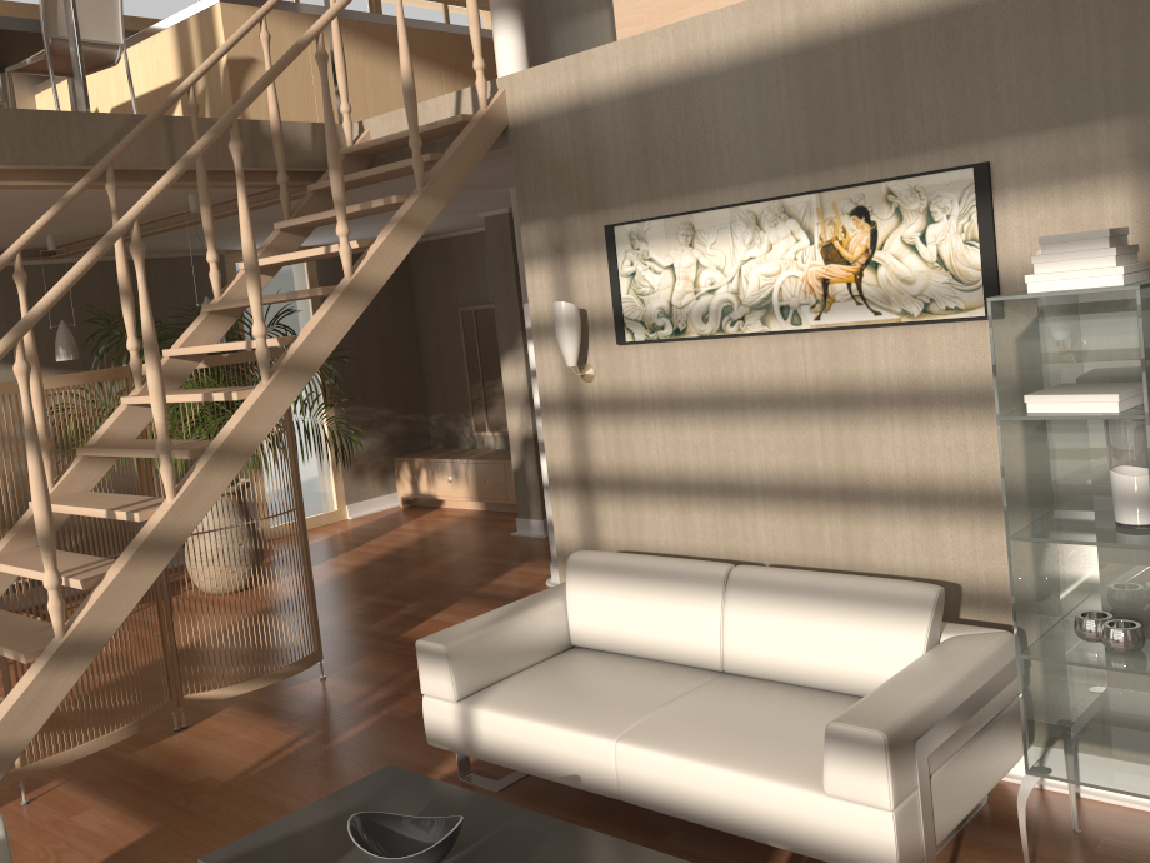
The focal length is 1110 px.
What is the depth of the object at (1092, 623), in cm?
300.2
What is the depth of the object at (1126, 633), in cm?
290.7
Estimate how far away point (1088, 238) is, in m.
2.843
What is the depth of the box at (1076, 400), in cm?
290.1
